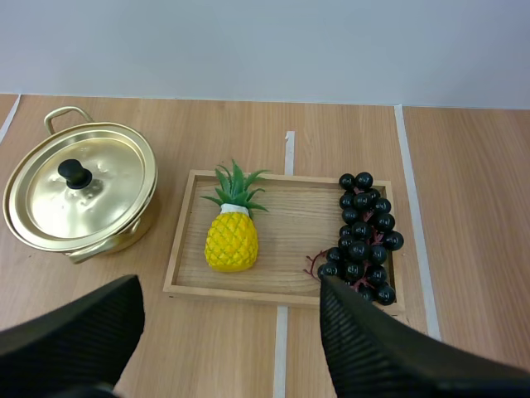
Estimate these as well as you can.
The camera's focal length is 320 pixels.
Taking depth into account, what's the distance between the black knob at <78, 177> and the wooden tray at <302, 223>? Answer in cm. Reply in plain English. My estimate is 26.0 centimeters.
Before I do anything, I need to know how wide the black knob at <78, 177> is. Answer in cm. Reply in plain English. Just about 2.3 centimeters.
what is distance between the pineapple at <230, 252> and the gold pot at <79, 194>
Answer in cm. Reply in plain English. Around 18.1 centimeters, point to point.
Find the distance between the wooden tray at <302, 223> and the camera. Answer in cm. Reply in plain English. Its depth is about 40.1 centimeters.
